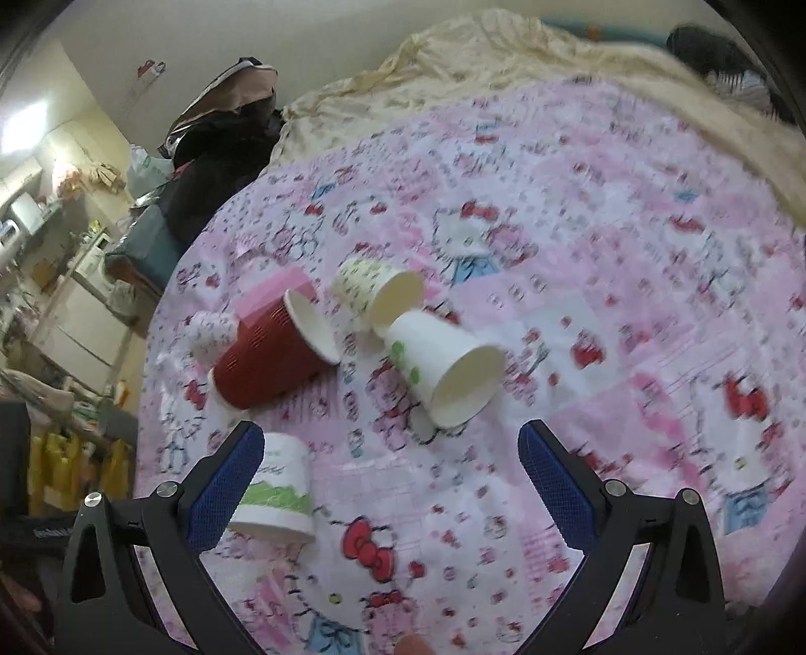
**Question:** If the red ribbed cup at pixel (270, 360) stays put and the white paper cup at pixel (454, 374) is nudged sideways toward it, is the white paper cup at pixel (454, 374) nudged right or left?
**Answer:** left

**Question:** Were the white paper cup at pixel (454, 374) and the red ribbed cup at pixel (270, 360) swapped, would the camera then see the white paper cup at pixel (454, 374) to the left or right of the red ribbed cup at pixel (270, 360)?
**Answer:** left

**Question:** To put the pink box at pixel (267, 292) dead centre, is aiming the camera a bit more to the left the correct fix?
**Answer:** yes

